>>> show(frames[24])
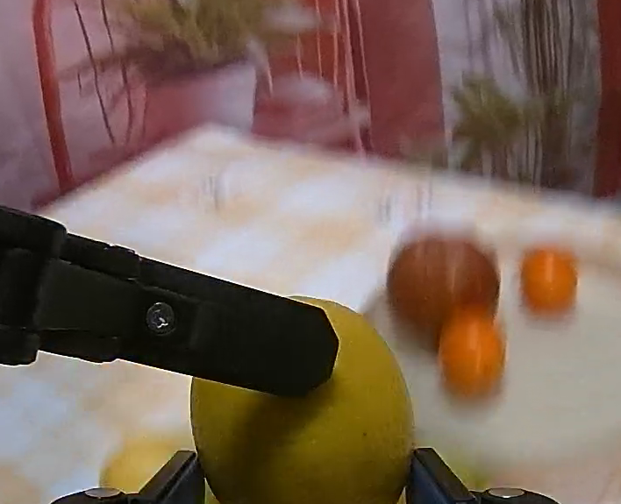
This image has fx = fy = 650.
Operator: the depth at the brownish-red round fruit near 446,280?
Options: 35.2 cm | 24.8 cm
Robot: 35.2 cm
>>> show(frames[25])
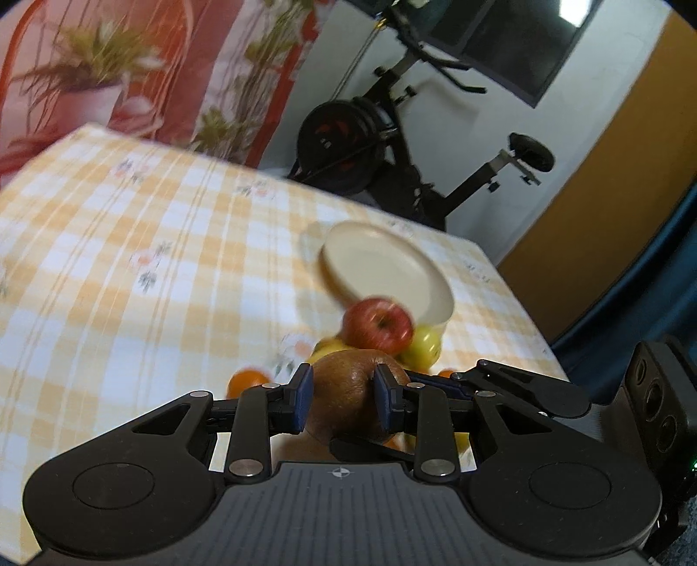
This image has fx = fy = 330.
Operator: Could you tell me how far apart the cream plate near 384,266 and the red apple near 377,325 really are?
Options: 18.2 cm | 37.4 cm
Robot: 18.2 cm
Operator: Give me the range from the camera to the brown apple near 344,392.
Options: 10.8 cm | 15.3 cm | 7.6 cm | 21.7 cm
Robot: 15.3 cm
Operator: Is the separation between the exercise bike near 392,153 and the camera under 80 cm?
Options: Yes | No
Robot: No
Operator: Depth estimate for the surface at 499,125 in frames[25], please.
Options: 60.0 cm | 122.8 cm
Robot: 122.8 cm
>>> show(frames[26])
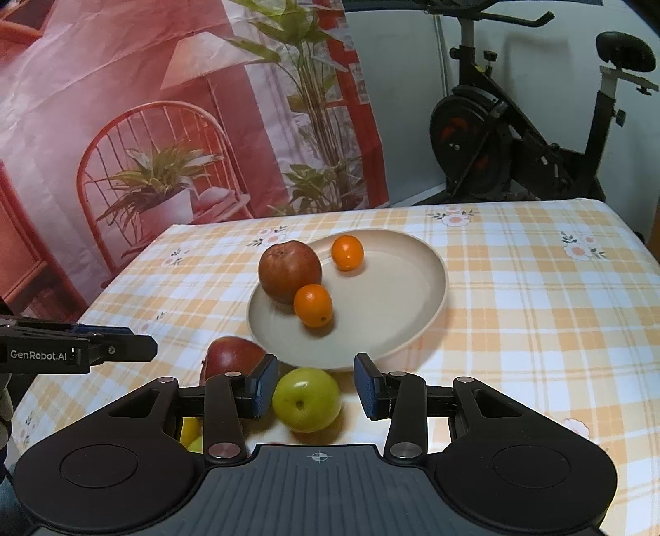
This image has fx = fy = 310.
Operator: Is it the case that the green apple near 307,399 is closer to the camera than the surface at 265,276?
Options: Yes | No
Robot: Yes
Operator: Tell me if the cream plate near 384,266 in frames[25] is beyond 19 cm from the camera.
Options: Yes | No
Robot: Yes
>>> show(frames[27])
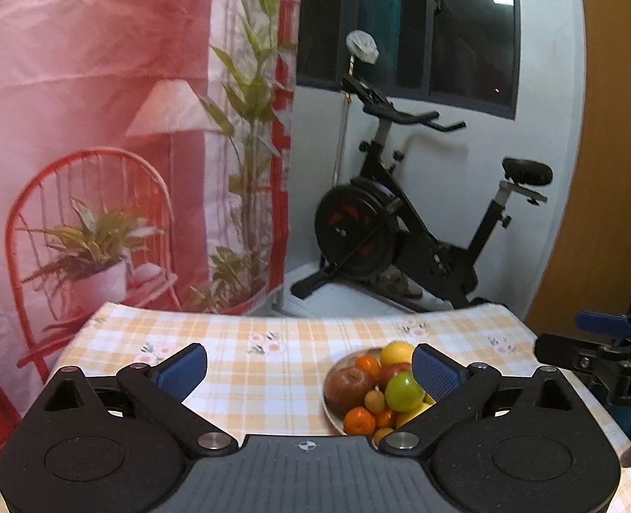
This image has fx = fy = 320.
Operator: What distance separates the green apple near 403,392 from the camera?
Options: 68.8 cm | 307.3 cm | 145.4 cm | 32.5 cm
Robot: 32.5 cm
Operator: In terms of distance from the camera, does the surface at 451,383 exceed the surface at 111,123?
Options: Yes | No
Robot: No
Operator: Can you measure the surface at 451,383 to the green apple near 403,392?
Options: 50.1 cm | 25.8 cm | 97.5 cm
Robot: 25.8 cm
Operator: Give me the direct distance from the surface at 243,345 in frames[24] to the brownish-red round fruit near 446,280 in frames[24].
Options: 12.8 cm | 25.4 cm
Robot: 25.4 cm
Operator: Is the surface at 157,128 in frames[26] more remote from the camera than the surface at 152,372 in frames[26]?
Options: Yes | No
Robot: Yes
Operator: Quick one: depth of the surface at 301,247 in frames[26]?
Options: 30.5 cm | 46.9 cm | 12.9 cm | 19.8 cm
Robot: 30.5 cm
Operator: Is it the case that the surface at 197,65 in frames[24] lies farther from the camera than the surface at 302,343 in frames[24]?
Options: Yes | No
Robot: Yes
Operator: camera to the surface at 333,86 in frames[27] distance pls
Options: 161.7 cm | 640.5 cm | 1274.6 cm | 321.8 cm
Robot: 161.7 cm
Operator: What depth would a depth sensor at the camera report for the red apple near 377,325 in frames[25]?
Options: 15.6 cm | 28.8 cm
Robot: 28.8 cm
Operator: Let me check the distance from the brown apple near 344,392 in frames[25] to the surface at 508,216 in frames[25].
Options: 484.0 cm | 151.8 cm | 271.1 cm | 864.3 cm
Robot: 151.8 cm
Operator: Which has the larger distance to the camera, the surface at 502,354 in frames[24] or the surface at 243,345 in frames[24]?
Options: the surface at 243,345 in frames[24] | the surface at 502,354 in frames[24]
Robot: the surface at 502,354 in frames[24]
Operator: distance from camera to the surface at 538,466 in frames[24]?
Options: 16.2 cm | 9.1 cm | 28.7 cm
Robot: 28.7 cm
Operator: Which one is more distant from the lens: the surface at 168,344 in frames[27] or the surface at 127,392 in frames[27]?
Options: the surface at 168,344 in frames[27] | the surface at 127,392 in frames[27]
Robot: the surface at 168,344 in frames[27]
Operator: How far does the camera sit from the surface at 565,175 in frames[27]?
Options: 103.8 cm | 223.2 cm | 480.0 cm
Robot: 103.8 cm
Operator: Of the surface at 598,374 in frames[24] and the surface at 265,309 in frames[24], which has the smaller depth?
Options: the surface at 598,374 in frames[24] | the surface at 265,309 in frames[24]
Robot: the surface at 265,309 in frames[24]
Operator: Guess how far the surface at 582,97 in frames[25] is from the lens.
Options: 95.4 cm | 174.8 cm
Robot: 95.4 cm
